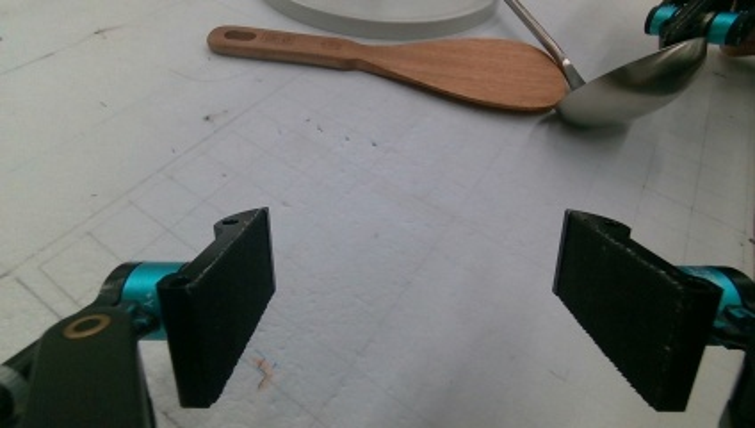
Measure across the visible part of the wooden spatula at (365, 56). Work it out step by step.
Actual span ≈ 22.2 cm
Edge pixels: (208, 37), (564, 81)
Span in the image = √((564 − 208)² + (81 − 37)²) = 359 px
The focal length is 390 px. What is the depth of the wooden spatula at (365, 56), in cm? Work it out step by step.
Distance = focal length × actual span ÷ span in the image = 390 × 22.2 ÷ 359 = 24.1 cm
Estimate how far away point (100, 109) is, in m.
0.20
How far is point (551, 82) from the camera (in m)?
0.24
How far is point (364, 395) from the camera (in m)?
0.13
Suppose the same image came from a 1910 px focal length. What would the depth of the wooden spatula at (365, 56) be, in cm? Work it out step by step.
Distance = focal length × actual span ÷ span in the image = 1910 × 22.2 ÷ 359 = 118.1 cm
